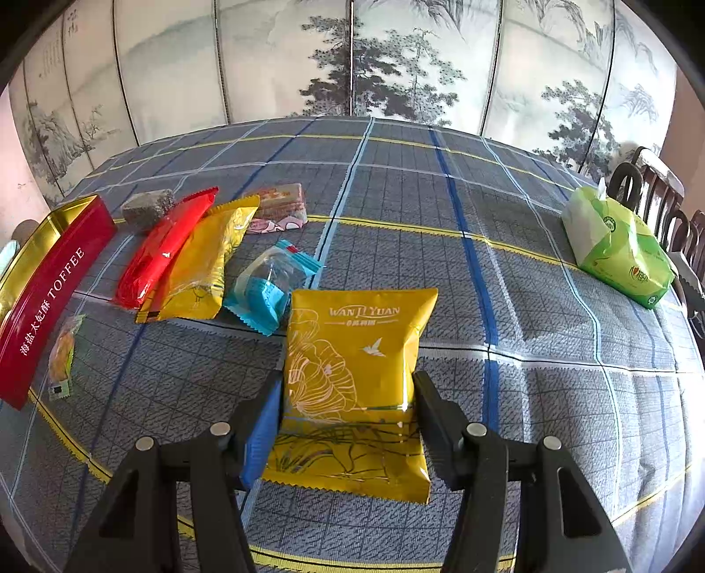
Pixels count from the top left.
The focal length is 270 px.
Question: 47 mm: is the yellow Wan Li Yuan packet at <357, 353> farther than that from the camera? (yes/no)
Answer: Yes

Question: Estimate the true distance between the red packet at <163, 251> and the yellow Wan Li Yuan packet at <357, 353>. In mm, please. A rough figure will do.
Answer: Estimated: 143 mm.

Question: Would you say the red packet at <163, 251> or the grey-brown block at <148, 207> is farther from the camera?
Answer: Looks like the grey-brown block.

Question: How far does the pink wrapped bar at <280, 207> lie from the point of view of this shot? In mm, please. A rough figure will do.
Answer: Roughly 183 mm from the viewpoint.

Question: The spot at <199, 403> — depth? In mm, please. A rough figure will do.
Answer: The spot at <199, 403> sits about 115 mm away.

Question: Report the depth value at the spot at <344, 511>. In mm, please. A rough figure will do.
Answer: I'd estimate 87 mm.

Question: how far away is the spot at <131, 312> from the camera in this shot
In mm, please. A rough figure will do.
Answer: 147 mm.

